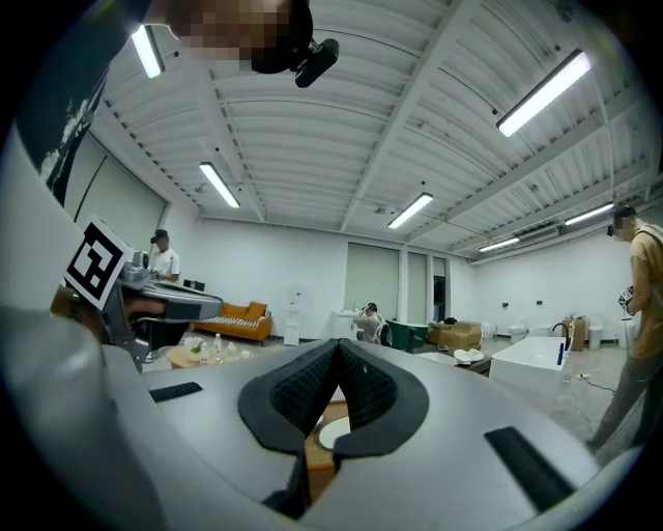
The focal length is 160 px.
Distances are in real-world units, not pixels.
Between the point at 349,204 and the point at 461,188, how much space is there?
189.8 cm

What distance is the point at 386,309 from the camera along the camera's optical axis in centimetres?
376.0

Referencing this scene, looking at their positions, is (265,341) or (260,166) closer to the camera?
(260,166)

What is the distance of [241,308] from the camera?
115.04 inches

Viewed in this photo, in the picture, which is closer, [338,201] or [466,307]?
[338,201]

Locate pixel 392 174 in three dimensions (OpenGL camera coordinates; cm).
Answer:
(73.1, 126.8, -195.6)

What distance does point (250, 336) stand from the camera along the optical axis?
246.7 centimetres

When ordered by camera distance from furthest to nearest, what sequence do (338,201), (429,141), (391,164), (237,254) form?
(237,254) > (338,201) > (391,164) > (429,141)

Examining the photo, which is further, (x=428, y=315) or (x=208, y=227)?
(x=428, y=315)

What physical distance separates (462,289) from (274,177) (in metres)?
5.691

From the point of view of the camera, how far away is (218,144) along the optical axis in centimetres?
130.1

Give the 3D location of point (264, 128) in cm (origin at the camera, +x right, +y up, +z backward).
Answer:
(-83.9, 153.9, -132.4)

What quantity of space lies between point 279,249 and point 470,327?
4503 millimetres

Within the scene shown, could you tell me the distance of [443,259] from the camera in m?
4.455

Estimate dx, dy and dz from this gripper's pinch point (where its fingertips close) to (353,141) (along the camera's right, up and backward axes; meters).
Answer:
(0.167, 1.461, -1.403)

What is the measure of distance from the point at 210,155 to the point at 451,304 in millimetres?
6303

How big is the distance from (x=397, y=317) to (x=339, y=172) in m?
3.473

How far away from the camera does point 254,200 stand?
8.515 ft

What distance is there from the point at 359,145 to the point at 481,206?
2411 mm

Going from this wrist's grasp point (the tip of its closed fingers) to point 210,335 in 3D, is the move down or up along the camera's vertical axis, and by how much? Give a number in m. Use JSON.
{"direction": "down", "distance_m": 1.279}

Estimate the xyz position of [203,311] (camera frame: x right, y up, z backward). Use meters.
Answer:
(-0.146, -0.049, -0.134)

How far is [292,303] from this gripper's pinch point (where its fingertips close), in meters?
3.211

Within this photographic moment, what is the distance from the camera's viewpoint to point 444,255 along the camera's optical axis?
4340mm

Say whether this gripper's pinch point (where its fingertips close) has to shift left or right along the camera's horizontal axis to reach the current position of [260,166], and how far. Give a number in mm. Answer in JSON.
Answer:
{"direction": "left", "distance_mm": 1149}

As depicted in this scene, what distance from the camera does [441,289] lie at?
14.117ft

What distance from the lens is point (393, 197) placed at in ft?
8.113

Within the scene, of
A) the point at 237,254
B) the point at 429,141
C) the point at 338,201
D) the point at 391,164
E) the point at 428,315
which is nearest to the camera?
the point at 429,141
